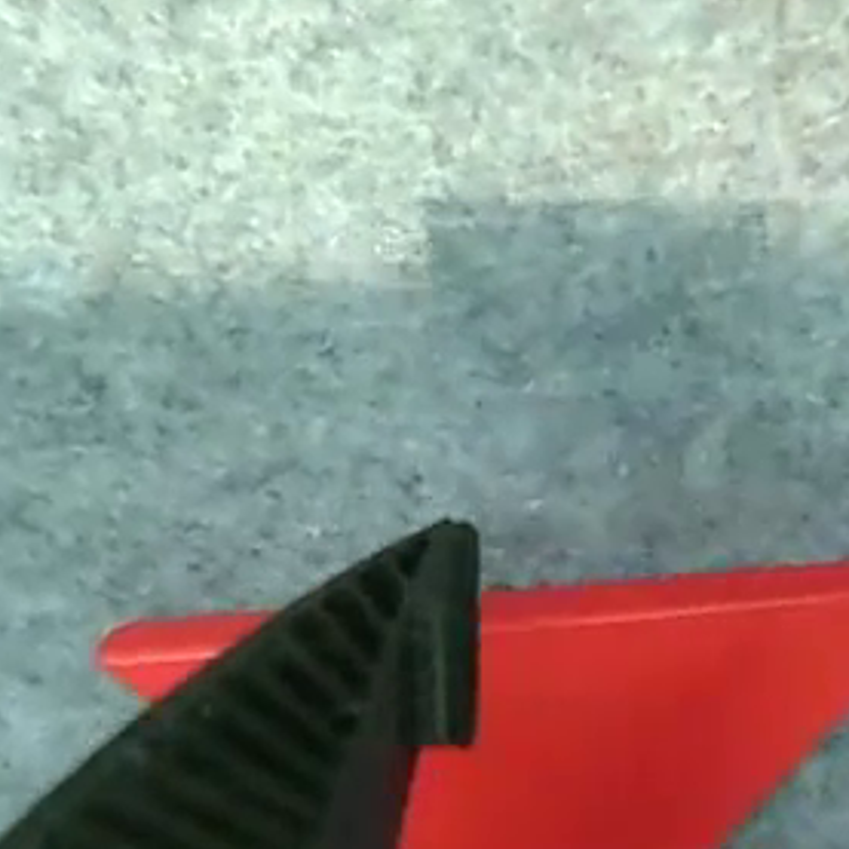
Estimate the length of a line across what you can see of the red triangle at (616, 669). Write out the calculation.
True size ≈ 3.5 cm
Edge pixels: (534, 589), (756, 806)
Size in pixels = sqrt((756 - 534)^2 + (806 - 589)^2) = 310 px
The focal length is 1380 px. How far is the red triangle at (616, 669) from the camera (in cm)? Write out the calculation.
Depth = focal length * true size / size in pixels = 1380 * 3.5 / 310 = 15.6 cm
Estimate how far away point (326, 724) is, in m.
0.10
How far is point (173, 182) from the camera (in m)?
0.15
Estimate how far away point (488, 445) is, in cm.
15.5
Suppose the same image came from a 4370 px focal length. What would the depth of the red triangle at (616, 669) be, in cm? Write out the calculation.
Depth = focal length * true size / size in pixels = 4370 * 3.5 / 310 = 49.3 cm
